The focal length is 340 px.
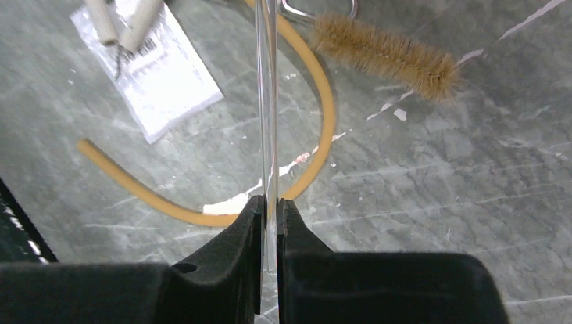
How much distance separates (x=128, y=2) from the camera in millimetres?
214

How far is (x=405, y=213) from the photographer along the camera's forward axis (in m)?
0.225

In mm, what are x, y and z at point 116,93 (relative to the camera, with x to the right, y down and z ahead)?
(-112, -45, 224)

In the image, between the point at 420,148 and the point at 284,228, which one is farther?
the point at 420,148

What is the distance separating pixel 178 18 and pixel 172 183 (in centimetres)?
10.7

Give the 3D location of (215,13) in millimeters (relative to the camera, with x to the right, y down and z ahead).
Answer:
(-45, -94, 215)

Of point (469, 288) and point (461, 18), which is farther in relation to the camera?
point (461, 18)

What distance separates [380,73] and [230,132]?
0.102 metres

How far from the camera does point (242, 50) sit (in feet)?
0.711

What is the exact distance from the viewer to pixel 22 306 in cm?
3.1

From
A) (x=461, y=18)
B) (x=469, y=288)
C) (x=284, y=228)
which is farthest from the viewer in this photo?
(x=461, y=18)

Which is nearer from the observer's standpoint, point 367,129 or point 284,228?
point 284,228

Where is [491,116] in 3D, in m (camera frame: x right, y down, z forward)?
(0.131, -0.029, 0.215)

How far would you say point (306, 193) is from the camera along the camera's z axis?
226 mm

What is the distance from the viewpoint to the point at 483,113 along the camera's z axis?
0.215 m

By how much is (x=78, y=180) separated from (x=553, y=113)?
1.039 feet

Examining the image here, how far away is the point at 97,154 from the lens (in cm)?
22.6

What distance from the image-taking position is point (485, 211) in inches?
8.75

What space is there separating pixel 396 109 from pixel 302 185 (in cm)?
7.8

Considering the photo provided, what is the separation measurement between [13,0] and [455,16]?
0.928ft

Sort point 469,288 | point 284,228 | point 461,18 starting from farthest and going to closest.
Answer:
1. point 461,18
2. point 284,228
3. point 469,288

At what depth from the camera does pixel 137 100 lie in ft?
0.730

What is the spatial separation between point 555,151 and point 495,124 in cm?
4.3
